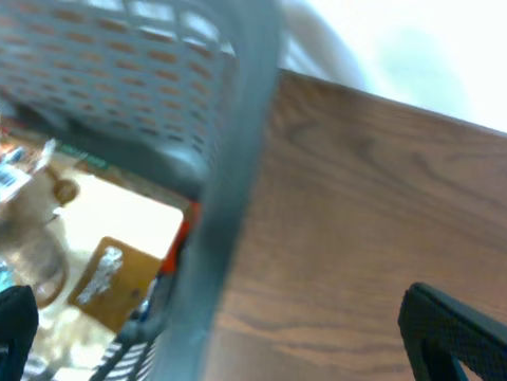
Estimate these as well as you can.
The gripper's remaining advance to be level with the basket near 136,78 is 0.252m.
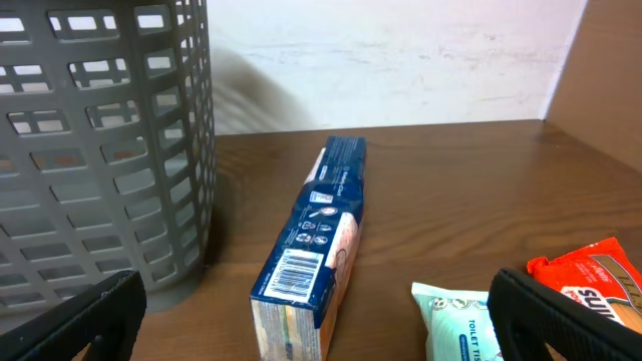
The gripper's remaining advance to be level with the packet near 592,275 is 0.142m.
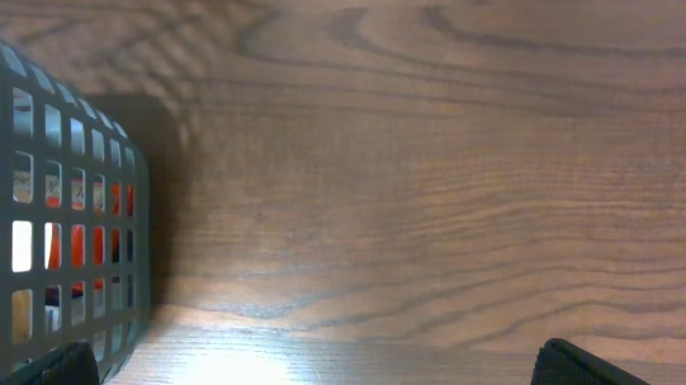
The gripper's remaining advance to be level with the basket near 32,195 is 0.131m.
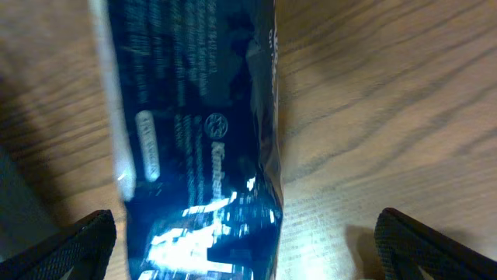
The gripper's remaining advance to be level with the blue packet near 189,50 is 0.007m.
